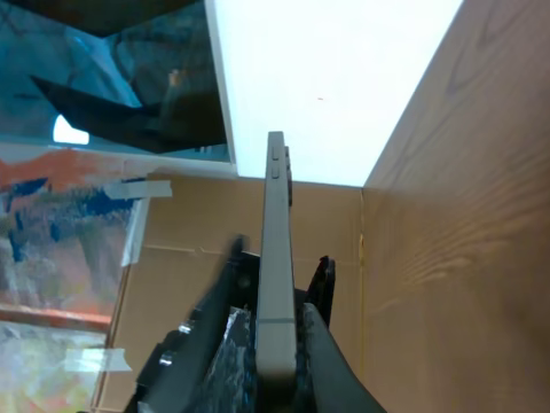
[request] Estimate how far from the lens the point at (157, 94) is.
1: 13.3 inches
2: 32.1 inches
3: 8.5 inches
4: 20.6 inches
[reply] 2: 32.1 inches
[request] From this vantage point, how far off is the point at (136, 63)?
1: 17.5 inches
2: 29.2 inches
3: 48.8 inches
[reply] 2: 29.2 inches
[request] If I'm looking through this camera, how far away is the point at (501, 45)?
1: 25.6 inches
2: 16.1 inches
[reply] 2: 16.1 inches
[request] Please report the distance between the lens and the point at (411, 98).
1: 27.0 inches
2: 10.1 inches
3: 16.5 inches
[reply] 1: 27.0 inches
